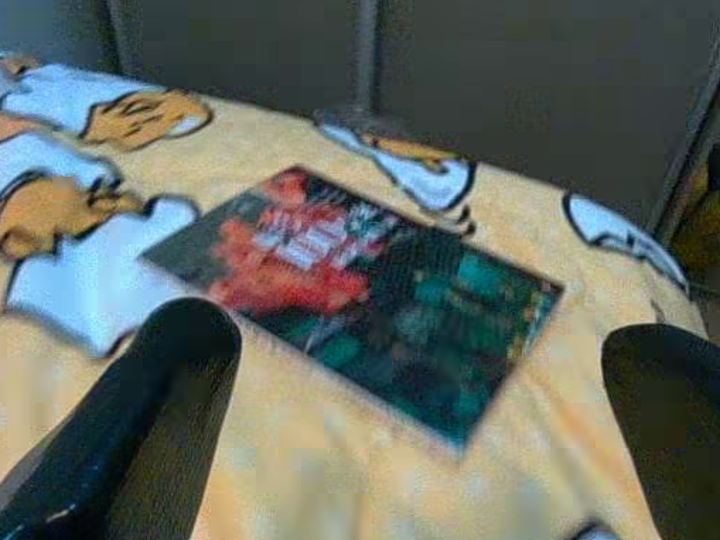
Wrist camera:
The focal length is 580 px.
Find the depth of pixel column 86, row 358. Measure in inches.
10.4 inches
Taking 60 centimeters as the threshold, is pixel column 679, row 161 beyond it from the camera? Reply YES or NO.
YES
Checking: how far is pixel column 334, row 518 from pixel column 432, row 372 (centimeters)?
9.2 centimeters
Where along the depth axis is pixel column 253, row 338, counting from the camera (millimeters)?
281 millimeters
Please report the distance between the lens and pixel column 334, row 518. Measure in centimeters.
20.9 centimeters
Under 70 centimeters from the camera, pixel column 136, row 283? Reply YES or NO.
YES
